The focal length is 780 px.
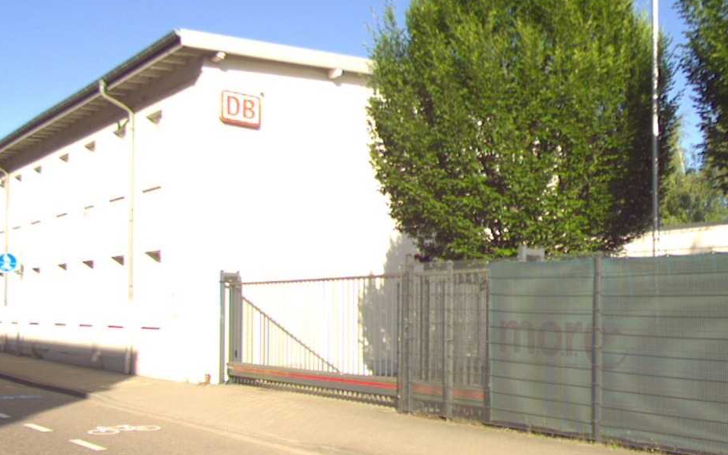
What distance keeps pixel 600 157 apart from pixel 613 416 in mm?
3478

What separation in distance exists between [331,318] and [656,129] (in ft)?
33.8

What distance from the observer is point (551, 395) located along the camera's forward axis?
8.70 metres

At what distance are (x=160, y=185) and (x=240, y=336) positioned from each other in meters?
3.88

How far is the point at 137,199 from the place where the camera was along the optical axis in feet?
63.3

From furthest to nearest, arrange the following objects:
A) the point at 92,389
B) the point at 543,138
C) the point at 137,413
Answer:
the point at 92,389, the point at 137,413, the point at 543,138

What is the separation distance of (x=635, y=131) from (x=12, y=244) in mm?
23997

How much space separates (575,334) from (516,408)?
1267mm

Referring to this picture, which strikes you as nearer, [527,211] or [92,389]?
[527,211]

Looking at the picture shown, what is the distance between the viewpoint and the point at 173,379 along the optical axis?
17015 millimetres

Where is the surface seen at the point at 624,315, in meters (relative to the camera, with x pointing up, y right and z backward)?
(-0.90, 2.78, -7.97)

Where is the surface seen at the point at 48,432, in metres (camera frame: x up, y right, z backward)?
(-2.63, -4.02, -10.89)

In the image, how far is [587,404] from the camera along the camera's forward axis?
8.26 meters

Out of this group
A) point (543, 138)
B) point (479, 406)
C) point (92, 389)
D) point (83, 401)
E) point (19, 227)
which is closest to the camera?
point (479, 406)

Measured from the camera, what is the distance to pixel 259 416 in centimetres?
1186

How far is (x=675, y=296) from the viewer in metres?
7.45

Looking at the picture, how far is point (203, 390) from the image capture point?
15.4 metres

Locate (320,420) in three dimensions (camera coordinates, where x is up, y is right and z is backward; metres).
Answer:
(-2.60, -0.57, -10.90)

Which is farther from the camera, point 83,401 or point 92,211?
point 92,211

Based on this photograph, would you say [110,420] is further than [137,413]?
No

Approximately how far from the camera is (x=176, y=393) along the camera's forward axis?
15.2 meters

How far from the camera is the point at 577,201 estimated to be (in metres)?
10.0

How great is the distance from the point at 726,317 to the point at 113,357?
53.3 feet
